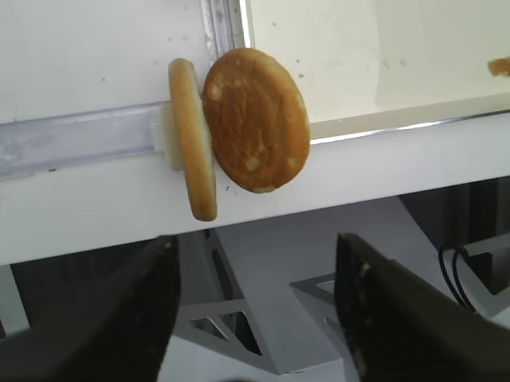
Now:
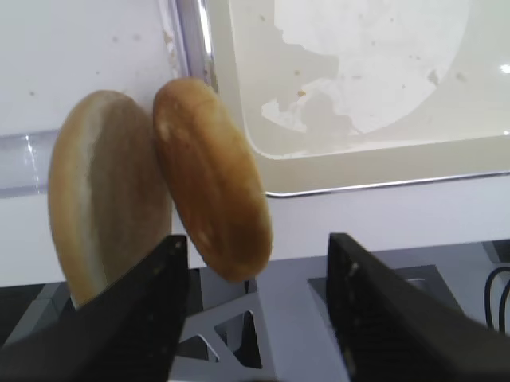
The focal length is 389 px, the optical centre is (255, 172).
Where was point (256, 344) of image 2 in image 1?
[253, 338]
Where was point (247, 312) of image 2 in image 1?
[239, 313]
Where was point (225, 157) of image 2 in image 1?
[280, 83]
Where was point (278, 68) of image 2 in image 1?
[284, 58]
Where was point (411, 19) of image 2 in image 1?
[368, 24]
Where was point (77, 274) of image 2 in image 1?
[196, 154]
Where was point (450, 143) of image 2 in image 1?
[402, 110]
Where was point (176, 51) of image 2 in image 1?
[213, 47]
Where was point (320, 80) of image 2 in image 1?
[313, 66]
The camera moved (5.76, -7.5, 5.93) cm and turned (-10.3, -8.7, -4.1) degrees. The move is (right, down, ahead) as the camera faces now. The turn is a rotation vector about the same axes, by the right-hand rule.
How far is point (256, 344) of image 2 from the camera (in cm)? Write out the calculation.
Match in image 1: (253, 338)
Lens distortion: small
Corrected for the turn = (253, 338) rotated by (10.3, 8.7, 4.1) degrees = (302, 263)
Shift in y = 263 - 344 = -81 px
Pixels from centre = 263 - 172 = 91 px
Depth = (focal length × move down - pixels from centre × move ahead) / shift = (389 × (-7.5) - 91 × 5.93) / (-81) = (-2917.5 - 539.63) / (-81) = -3457.13 / (-81) = 42.7 cm
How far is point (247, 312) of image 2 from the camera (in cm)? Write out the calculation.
Match in image 1: (239, 313)
Lens distortion: small
Corrected for the turn = (239, 313) rotated by (10.3, 8.7, 4.1) degrees = (291, 239)
Shift in y = 239 - 312 = -73 px
Pixels from centre = 239 - 172 = 67 px
Depth = (focal length × move down - pixels from centre × move ahead) / shift = (389 × (-7.5) - 67 × 5.93) / (-73) = (-2917.5 - 397.31) / (-73) = -3314.81 / (-73) = 45.4 cm
